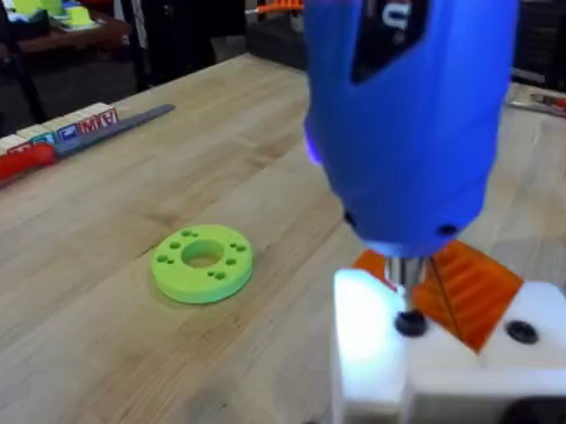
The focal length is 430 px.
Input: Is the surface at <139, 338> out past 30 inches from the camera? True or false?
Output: False
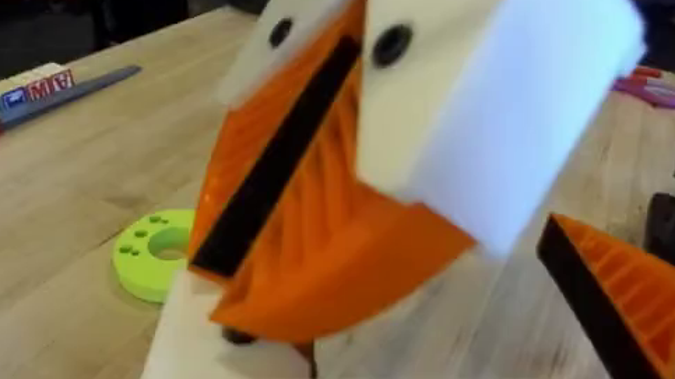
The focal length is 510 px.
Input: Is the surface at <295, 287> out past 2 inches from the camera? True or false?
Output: True
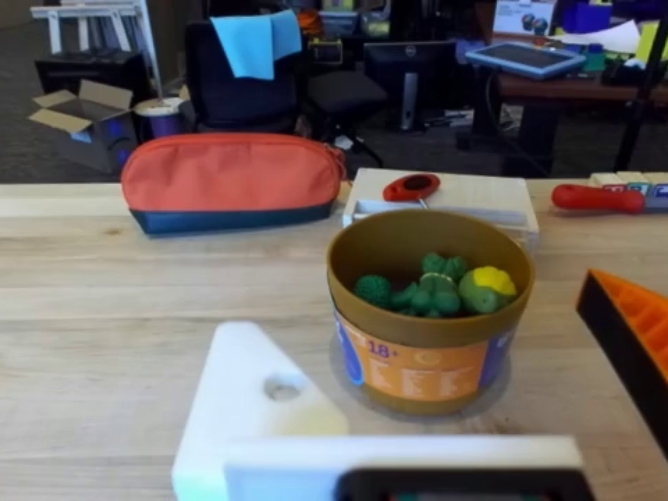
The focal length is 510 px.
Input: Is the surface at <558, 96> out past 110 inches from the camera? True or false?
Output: False
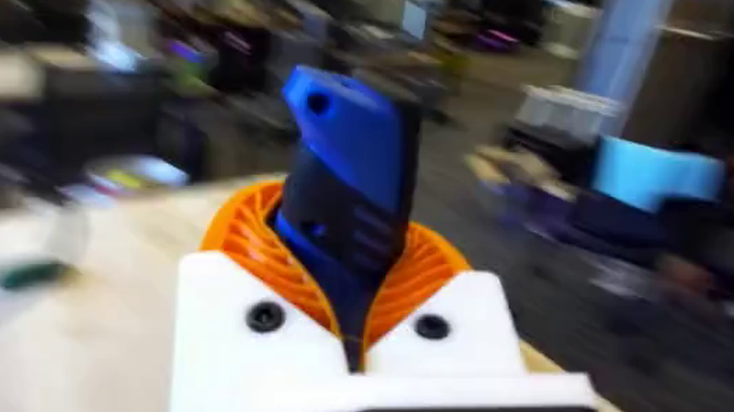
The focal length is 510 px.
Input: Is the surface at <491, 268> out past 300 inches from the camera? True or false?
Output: False
